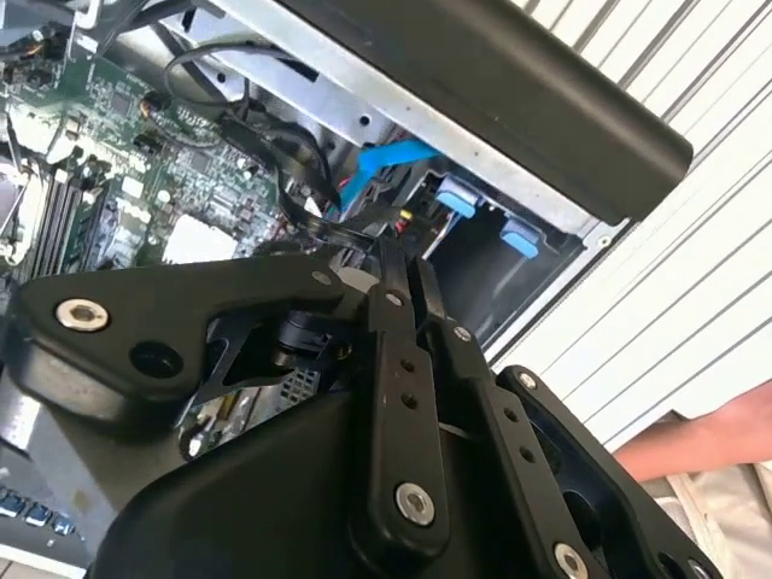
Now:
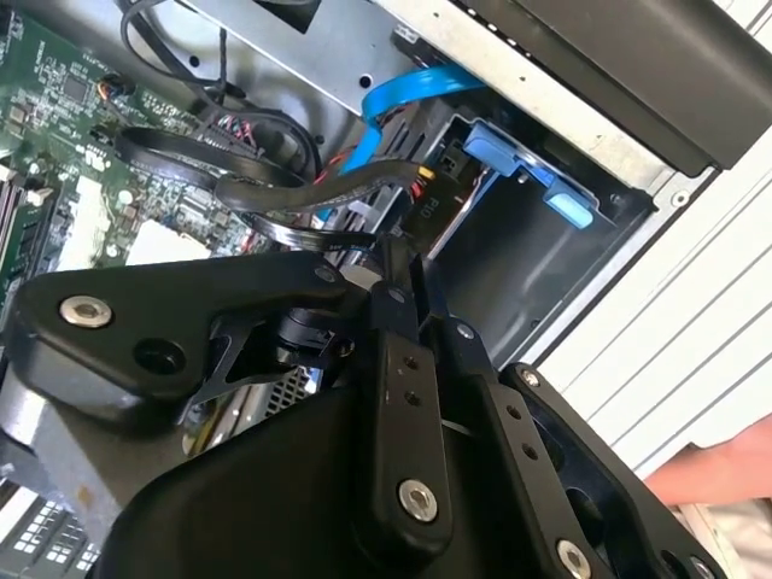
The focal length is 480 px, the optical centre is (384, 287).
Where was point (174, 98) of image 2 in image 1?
[204, 111]
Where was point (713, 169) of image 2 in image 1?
[629, 220]
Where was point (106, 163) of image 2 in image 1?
[147, 166]
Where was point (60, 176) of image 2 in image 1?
[107, 175]
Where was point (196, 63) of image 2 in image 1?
[222, 79]
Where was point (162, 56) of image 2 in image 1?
[193, 74]
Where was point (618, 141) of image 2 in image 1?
[552, 199]
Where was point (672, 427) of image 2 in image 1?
[647, 402]
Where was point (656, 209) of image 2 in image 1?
[585, 247]
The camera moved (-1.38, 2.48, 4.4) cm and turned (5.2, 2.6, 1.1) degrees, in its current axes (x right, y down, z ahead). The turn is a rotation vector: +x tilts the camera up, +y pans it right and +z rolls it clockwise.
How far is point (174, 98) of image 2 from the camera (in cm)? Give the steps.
Match in image 1: (204, 111)
Lens distortion: small
With the camera's turn undone = (204, 111) rotated by (-5.2, -2.6, -1.1) degrees = (181, 160)
Disparity in y = 160 − 98 = 62 px
Pixels from centre = 160 − 287 = -127 px
Depth = (focal length × move down − pixels from centre × move ahead) ÷ disparity = (480 × 2.48 − (-127) × 4.4) ÷ 62 = (1190.4 − (-558.8)) ÷ 62 = 1749.2 ÷ 62 = 28.2 cm
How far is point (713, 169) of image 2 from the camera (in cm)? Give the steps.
Match in image 1: (629, 220)
Lens distortion: small
With the camera's turn undone = (629, 220) rotated by (-5.2, -2.6, -1.1) degrees = (599, 261)
Disparity in x = 599 − 713 = -114 px
Pixels from centre = 599 − 384 = 215 px
Depth = (focal length × move right − pixels from centre × move ahead) ÷ disparity = (480 × (-1.38) − 215 × 4.4) ÷ (-114) = (-662.4 − 946) ÷ (-114) = -1608.4 ÷ (-114) = 14.1 cm
